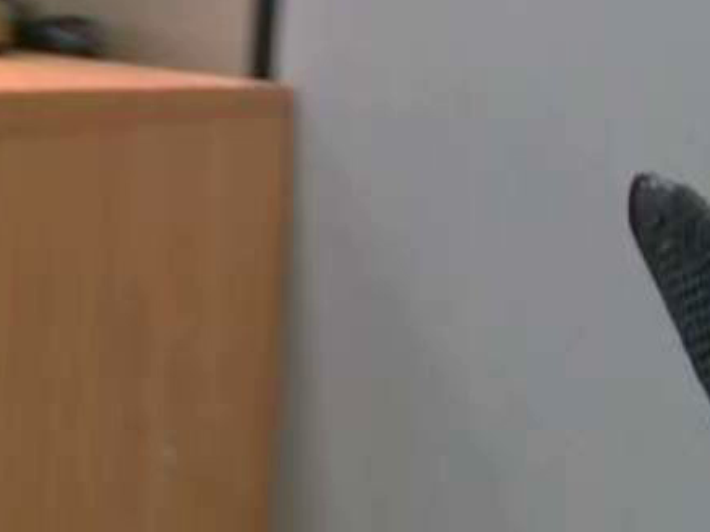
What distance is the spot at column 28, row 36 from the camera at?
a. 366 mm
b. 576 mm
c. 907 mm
b
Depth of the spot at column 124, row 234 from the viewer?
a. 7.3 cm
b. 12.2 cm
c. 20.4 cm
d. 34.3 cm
d
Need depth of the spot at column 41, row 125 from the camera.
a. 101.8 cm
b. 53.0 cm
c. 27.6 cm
c
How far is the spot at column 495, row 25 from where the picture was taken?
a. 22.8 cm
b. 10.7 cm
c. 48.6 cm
c
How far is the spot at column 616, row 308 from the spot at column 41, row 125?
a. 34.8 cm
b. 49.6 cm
a
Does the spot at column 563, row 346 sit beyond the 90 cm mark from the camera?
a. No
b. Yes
a
